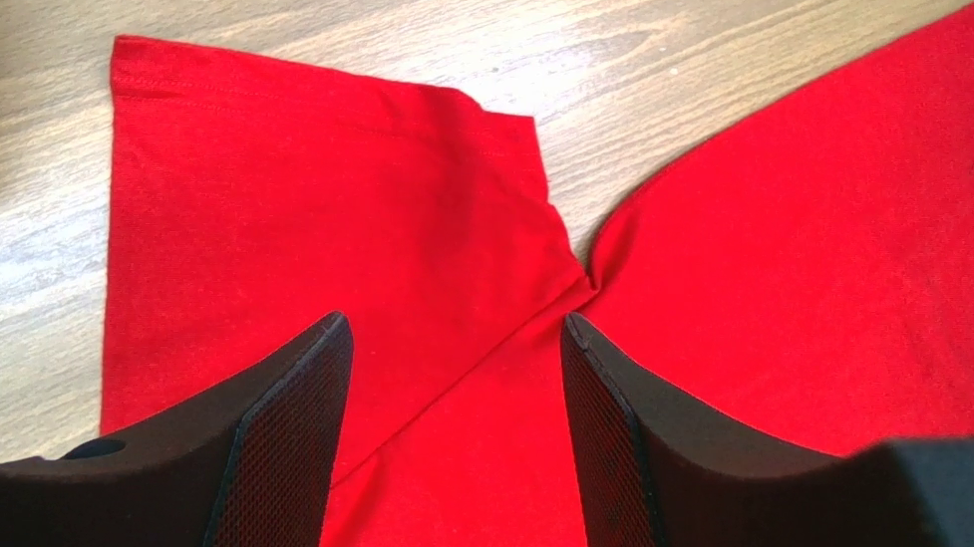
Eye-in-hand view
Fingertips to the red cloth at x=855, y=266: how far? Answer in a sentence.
The gap between the jaw tips and the red cloth at x=855, y=266 is about 26.6 cm.
